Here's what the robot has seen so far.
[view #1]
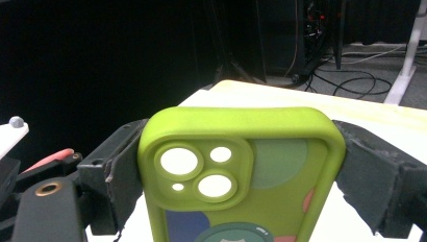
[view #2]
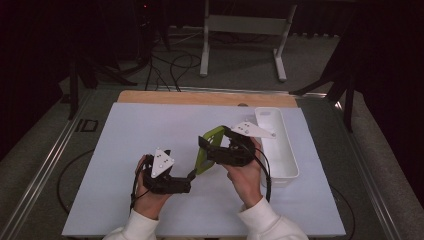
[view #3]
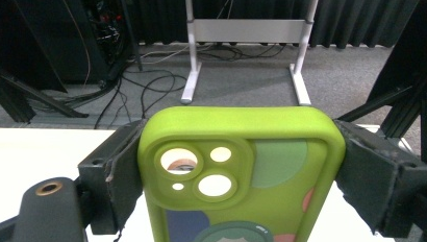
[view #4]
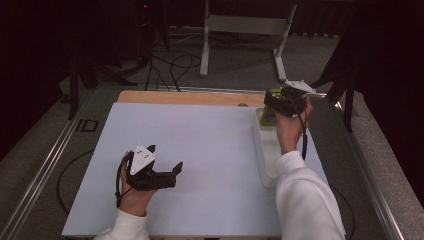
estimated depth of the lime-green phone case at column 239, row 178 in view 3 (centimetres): 8.1
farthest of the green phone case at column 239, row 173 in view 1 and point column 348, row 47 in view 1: point column 348, row 47 in view 1
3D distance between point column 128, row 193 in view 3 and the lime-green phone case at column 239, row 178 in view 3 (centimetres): 3.8
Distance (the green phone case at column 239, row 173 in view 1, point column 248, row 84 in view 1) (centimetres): 56.1
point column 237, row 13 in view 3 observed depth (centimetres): 180.0
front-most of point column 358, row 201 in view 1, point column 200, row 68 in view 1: point column 358, row 201 in view 1
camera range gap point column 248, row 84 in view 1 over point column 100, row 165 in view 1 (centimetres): 55.9
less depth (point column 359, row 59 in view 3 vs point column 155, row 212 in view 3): point column 155, row 212 in view 3
